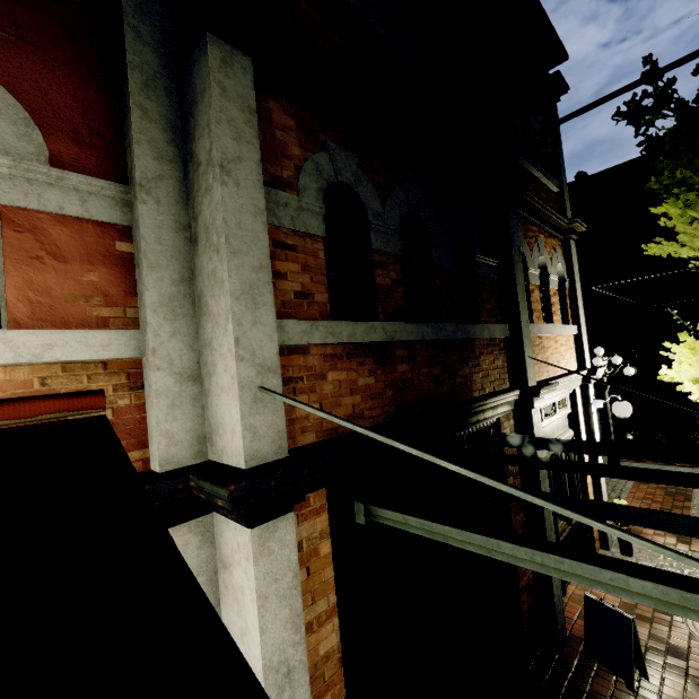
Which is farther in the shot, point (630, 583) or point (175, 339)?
point (175, 339)

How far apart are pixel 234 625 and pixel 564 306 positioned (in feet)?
23.8

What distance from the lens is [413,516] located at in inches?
92.0

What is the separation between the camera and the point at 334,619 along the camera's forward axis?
8.17 feet

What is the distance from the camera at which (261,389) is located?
2.07 metres

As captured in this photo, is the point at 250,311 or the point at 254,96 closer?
the point at 250,311

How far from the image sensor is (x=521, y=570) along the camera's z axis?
4584 mm

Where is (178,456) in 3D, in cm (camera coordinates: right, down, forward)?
(-103, 65, 217)

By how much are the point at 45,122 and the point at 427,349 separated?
320cm

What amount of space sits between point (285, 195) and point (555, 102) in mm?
7522

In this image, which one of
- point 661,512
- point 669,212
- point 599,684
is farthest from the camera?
point 669,212

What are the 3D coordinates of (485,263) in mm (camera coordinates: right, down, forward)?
(1768, -1119, 4718)

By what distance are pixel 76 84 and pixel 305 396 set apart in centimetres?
233

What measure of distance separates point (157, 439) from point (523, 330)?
14.4 ft

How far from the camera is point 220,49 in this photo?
2.15 metres

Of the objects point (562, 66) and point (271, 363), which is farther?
point (562, 66)

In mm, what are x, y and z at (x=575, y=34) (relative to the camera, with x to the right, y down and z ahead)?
(46177, -64391, 74118)

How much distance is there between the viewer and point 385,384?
3.12 metres

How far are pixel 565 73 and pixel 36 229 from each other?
107286 millimetres

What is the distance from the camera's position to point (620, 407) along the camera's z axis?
6495 mm

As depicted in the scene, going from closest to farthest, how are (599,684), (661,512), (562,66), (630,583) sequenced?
(630,583), (661,512), (599,684), (562,66)

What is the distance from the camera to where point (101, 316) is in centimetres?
210

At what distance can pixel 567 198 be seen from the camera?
7086 mm
